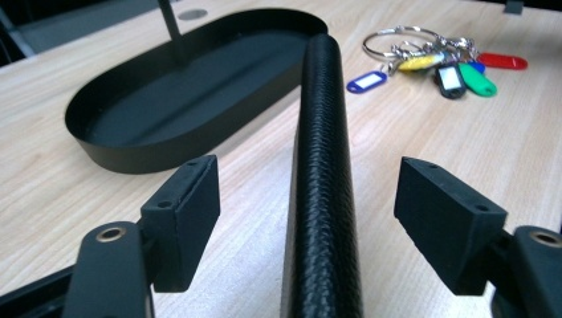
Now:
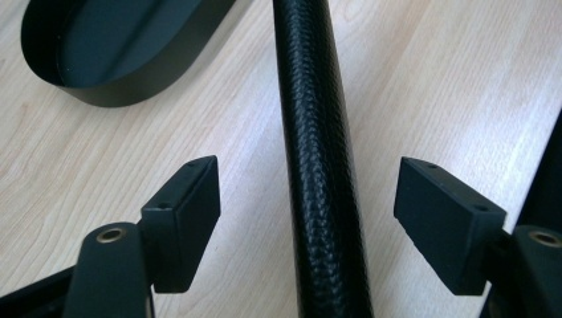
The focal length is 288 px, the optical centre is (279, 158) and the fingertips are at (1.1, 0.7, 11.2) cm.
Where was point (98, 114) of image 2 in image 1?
[104, 176]
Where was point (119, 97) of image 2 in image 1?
[131, 163]
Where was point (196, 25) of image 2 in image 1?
[223, 122]
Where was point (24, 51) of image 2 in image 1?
[66, 112]
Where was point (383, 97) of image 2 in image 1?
[383, 213]
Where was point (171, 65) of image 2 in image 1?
[190, 147]
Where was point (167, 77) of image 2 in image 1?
[181, 158]
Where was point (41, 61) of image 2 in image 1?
[75, 123]
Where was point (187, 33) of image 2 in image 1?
[212, 126]
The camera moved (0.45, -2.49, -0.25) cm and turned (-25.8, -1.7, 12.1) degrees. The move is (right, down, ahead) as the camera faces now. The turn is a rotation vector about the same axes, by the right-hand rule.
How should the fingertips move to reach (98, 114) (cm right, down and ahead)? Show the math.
Same point in image 1: (104, 176)
Lens distortion: small
Corrected for the turn = (104, 176) rotated by (25.8, 1.7, -12.1) degrees = (102, 81)
Disparity in y = 81 − 114 = -33 px
Pixels from centre = 81 − 158 = -77 px
Depth = (focal length × move down − pixels from centre × move ahead) / disparity = (288 × (-2.49) − (-77) × (-0.25)) / (-33) = (-717.12 − 19.25) / (-33) = -736.37 / (-33) = 22.3 cm
Right of the camera ≈ -14.2 cm
Down from the camera ≈ -3.4 cm
From the fingertips = (right, down, depth) − fingertips = (-14.2, -3.4, 22.3) − (1.1, 0.7, 11.2) = (-15.3, -4.1, 11.1) cm
Between the fingers? no
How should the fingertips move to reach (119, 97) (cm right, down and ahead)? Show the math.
Same point in image 1: (131, 163)
Lens distortion: small
Corrected for the turn = (131, 163) rotated by (25.8, 1.7, -12.1) degrees = (122, 61)
Disparity in y = 61 − 97 = -36 px
Pixels from centre = 61 − 158 = -97 px
Depth = (focal length × move down − pixels from centre × move ahead) / disparity = (288 × (-2.49) − (-97) × (-0.25)) / (-36) = (-717.12 − 24.25) / (-36) = -741.37 / (-36) = 20.6 cm
Right of the camera = (x − centre x) × depth / focal length = (119 − 279) × 20.6 / 288 = -11.4 cm
Down from the camera = (y − centre y) × depth / focal length = (97 − 158) × 20.6 / 288 = -4.4 cm
From the fingertips = (right, down, depth) − fingertips = (-11.4, -4.4, 20.6) − (1.1, 0.7, 11.2) = (-12.5, -5.1, 9.4) cm
Between the fingers? no
